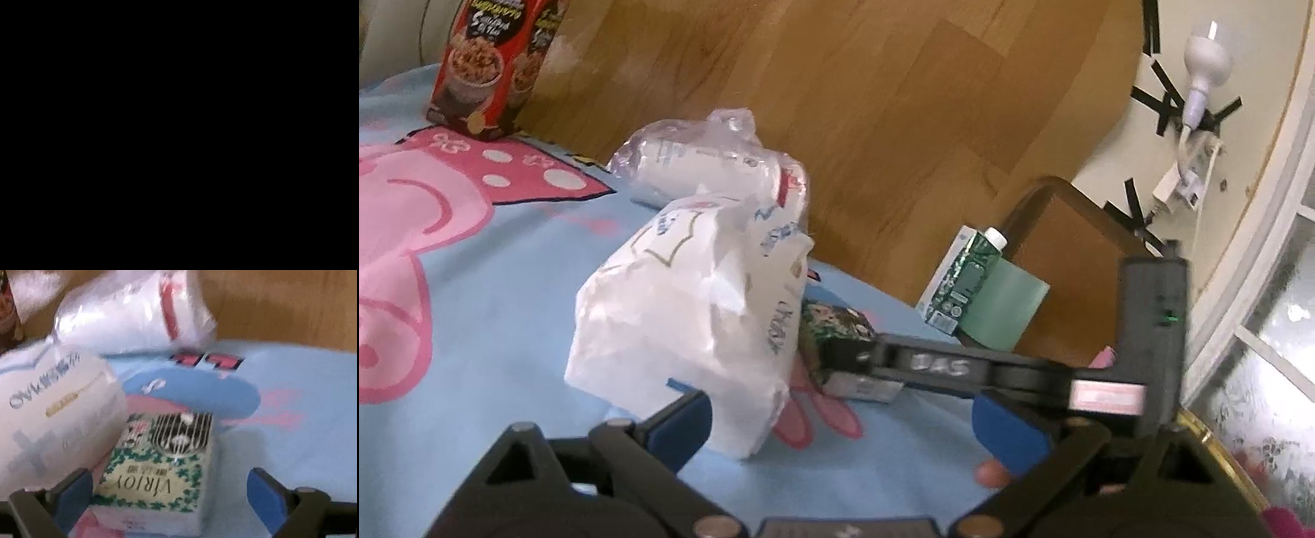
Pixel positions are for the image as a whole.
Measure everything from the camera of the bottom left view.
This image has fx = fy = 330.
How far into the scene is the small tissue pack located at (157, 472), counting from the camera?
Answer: 0.156 metres
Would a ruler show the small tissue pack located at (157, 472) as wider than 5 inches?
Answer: no
